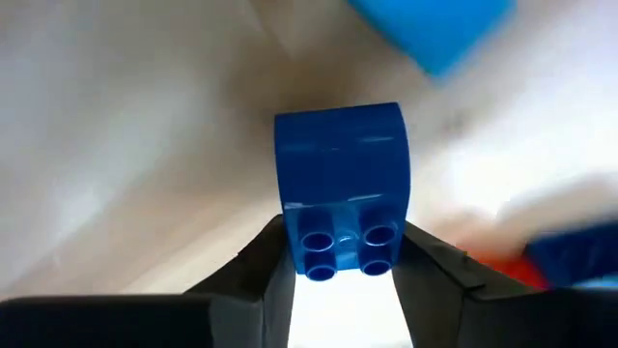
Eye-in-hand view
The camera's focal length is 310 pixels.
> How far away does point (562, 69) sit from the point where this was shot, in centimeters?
approx. 10.1 cm
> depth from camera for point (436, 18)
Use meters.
approx. 0.069 m
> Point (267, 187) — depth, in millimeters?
approx. 116 mm
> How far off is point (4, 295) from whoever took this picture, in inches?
approx. 5.3 in
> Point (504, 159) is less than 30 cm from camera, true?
yes
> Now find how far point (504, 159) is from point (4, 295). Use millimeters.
approx. 219 mm
